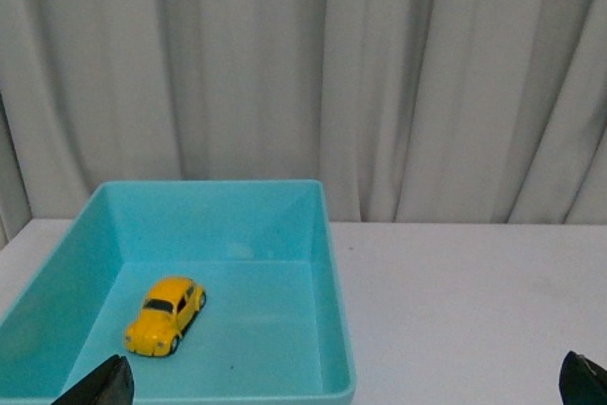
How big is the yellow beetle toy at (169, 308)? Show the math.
Physical size ≈ 8.2 cm
Edge pixels: (140, 355), (188, 279)
Size in the image = √((188 - 140)² + (355 - 279)²) = 90 px
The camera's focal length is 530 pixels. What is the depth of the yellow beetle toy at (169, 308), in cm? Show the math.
Distance from the camera = focal length × physical size / size in the image = 530 × 8.2 / 90 = 48.3 cm
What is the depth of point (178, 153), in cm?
58.9
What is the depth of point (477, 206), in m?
0.61
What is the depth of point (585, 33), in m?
0.52
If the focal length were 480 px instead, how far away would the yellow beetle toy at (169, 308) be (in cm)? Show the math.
Distance from the camera = focal length × physical size / size in the image = 480 × 8.2 / 90 = 43.7 cm
